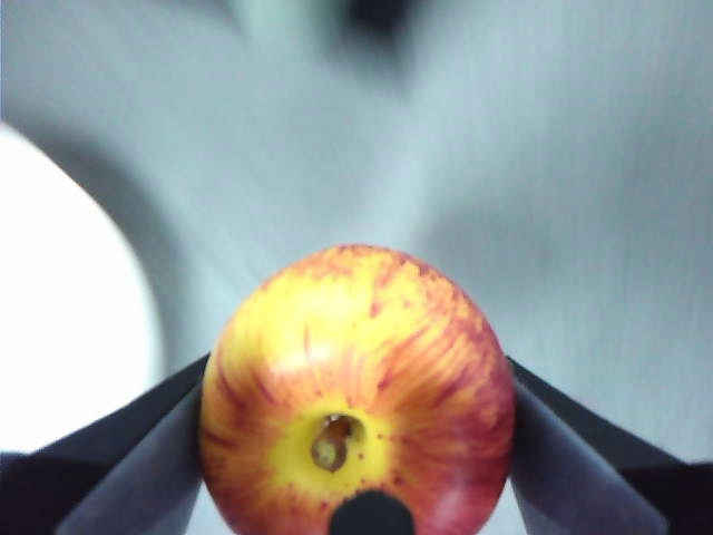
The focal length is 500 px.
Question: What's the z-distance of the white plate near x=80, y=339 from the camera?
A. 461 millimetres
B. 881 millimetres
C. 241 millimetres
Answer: C

